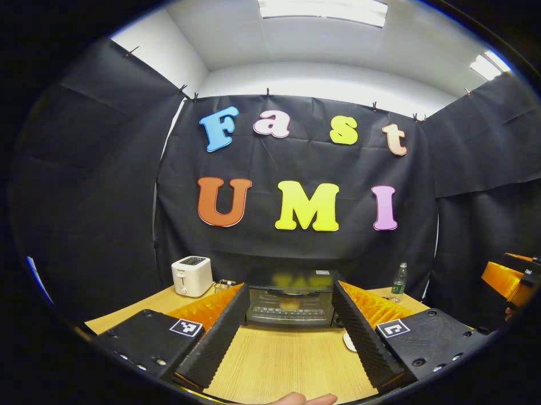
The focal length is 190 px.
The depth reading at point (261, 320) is 42 cm.
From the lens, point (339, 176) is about 92 cm away.
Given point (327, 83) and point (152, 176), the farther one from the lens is point (327, 83).
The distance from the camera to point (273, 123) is 100 cm.
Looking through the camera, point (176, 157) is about 96 cm away.
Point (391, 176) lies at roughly 86 cm from the camera.
